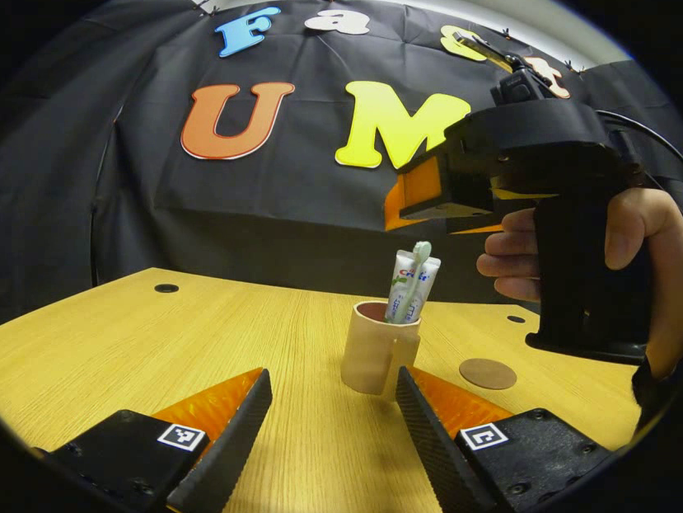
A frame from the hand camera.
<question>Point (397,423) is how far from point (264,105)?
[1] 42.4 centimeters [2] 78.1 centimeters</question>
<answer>2</answer>
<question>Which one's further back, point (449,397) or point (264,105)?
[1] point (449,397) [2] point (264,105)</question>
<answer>2</answer>
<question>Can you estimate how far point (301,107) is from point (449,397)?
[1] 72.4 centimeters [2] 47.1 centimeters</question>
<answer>1</answer>
